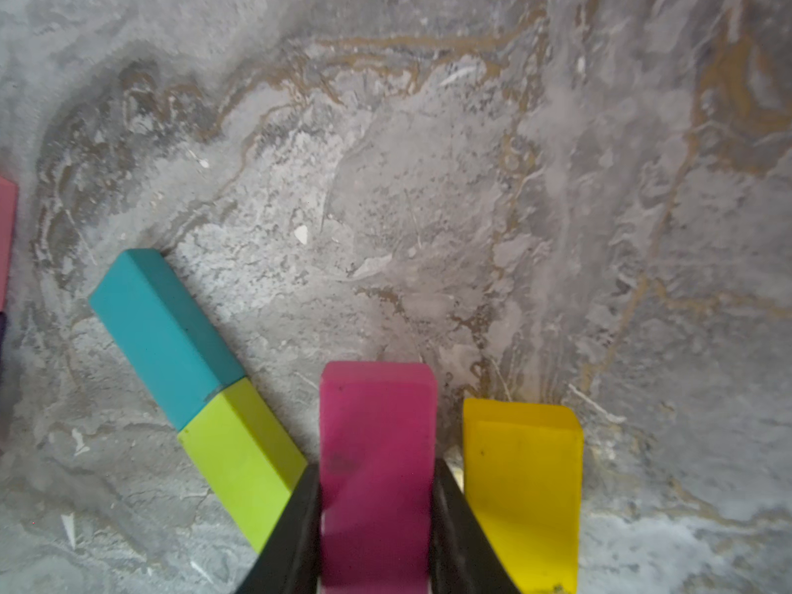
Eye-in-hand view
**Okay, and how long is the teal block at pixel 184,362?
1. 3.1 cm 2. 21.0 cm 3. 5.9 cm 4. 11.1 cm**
3. 5.9 cm

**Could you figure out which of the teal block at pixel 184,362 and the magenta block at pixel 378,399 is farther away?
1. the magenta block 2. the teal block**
2. the teal block

